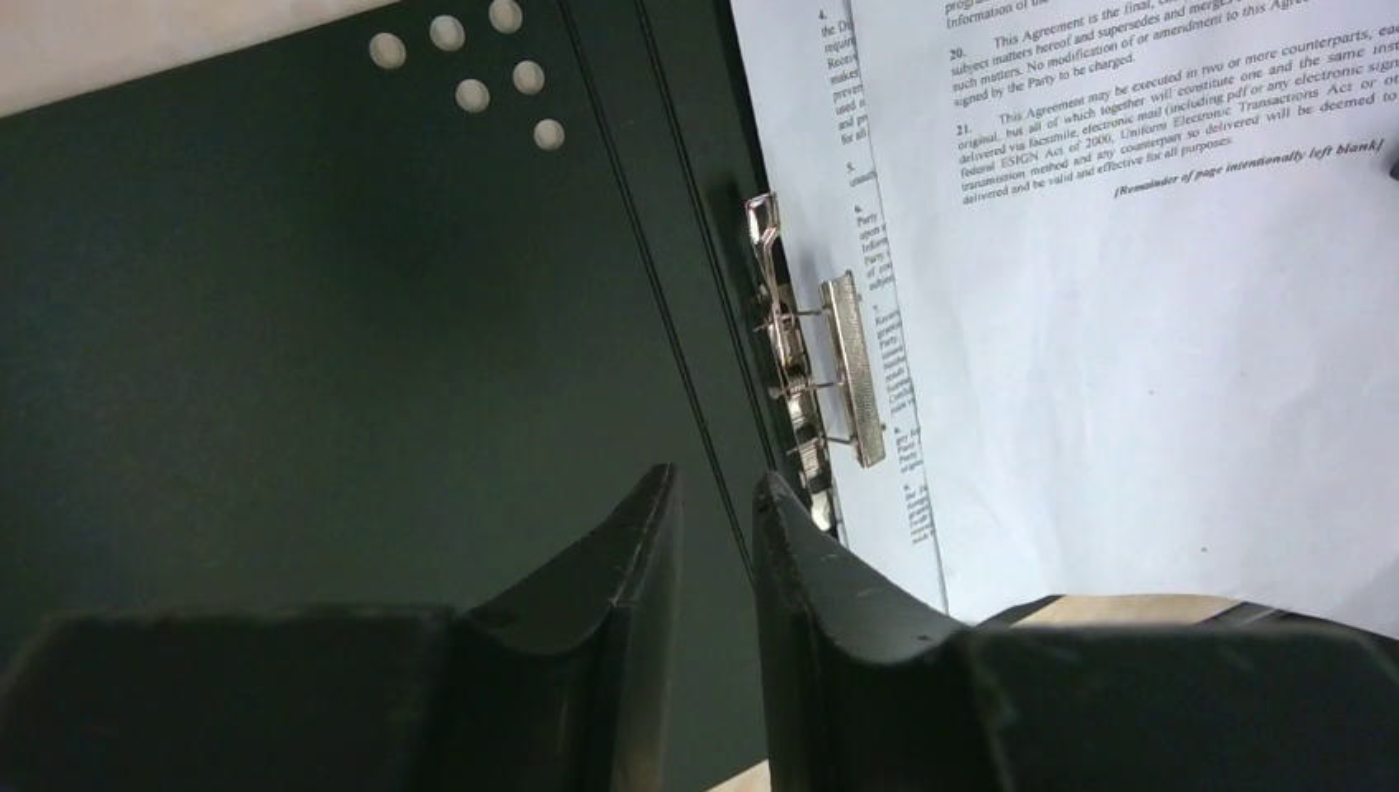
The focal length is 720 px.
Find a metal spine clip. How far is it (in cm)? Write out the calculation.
Location: (799, 386)
Opposite edges: (777, 365), (866, 348)
Span in the image = √((866 - 777)² + (365 - 348)²) = 91 px
Real span ≈ 3.0 cm
Depth = focal length · real span / span in the image = 720 · 3.0 / 91 = 23.7 cm
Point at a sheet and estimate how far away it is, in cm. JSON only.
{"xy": [1134, 149], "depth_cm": 25.4}
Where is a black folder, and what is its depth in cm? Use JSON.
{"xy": [376, 322], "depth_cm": 19.6}
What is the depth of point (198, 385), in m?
0.19
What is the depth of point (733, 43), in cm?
19.9
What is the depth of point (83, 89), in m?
0.16
